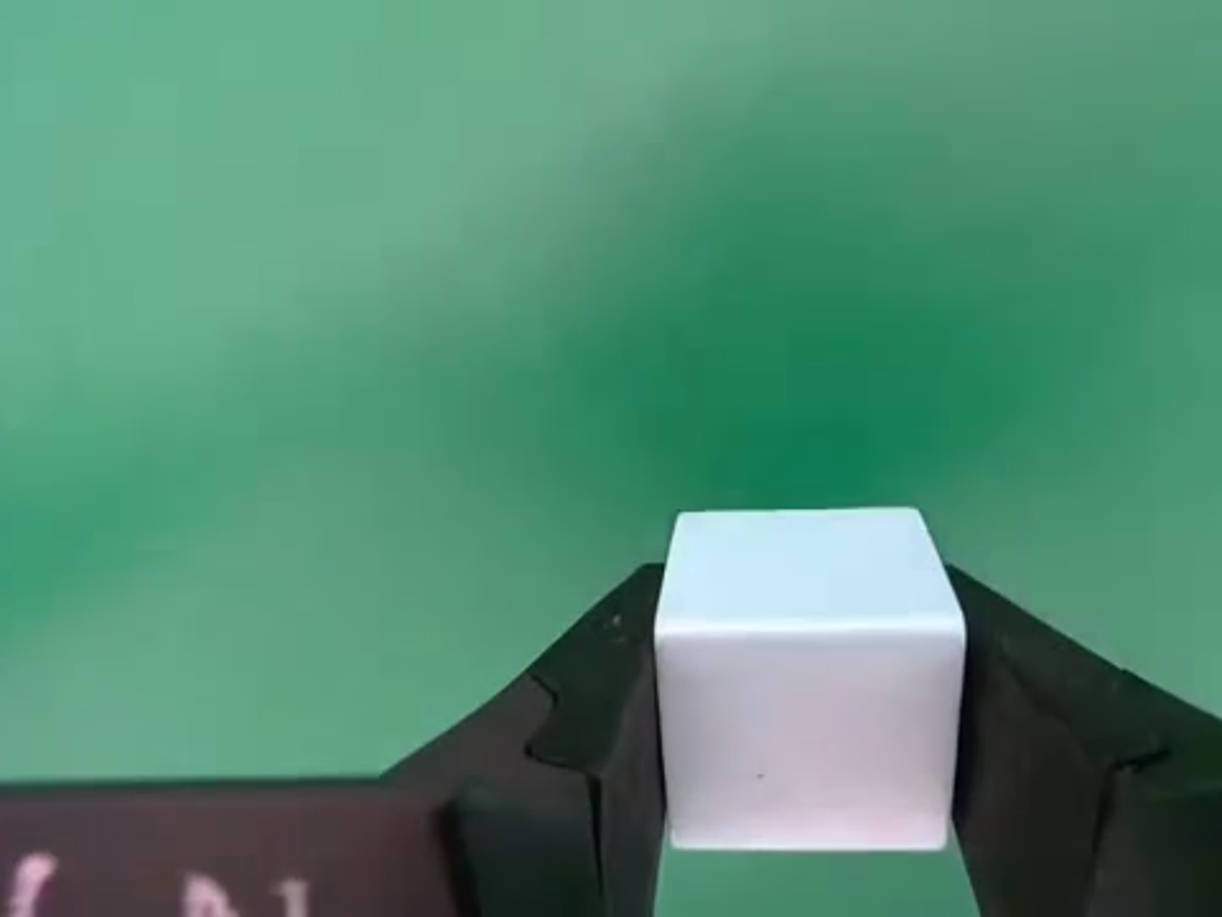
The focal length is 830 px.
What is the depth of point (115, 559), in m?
0.143
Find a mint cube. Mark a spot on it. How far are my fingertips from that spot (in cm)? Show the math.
Where the fingertips would meet: pixel (788, 611), depth ≈ 11.0 cm
Mint cube: pixel (800, 676), depth ≈ 8.6 cm
Forward = object depth − fingertip depth = 8.6 − 11.0 = -2.4 cm
Right of the fingertips ≈ -0.1 cm
Down from the fingertips ≈ 0.3 cm
Straight-line distance = √(forward² + right² + down²) = √((-2.4)² + (-0.1)² + 0.3²) = 2.4 cm
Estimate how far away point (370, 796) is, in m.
0.035
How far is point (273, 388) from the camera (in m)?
0.133
